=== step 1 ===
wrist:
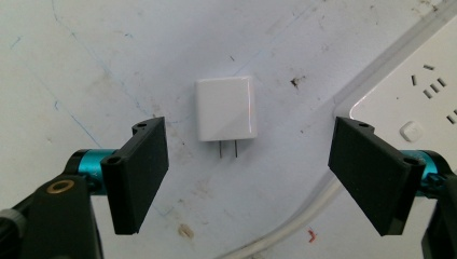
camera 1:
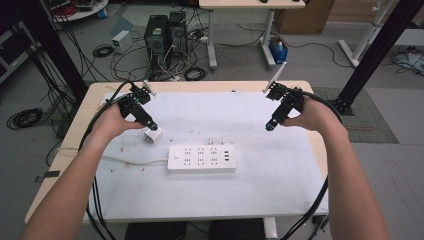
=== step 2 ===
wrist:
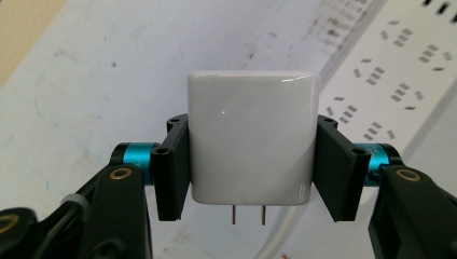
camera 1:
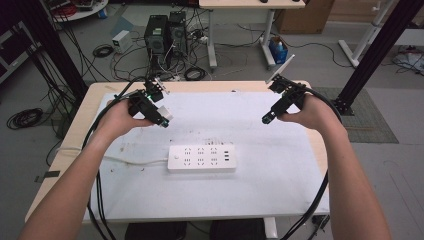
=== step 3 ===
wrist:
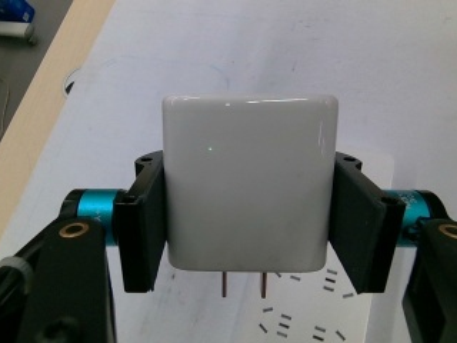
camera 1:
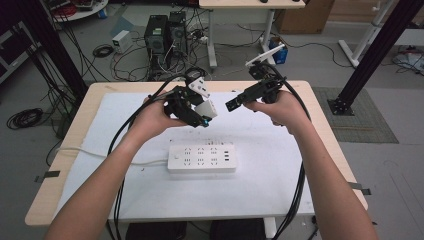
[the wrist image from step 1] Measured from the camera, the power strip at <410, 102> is 17.0 cm away.
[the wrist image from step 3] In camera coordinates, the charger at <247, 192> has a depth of 7.6 cm.
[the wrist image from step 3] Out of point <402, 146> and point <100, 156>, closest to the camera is point <402, 146>.
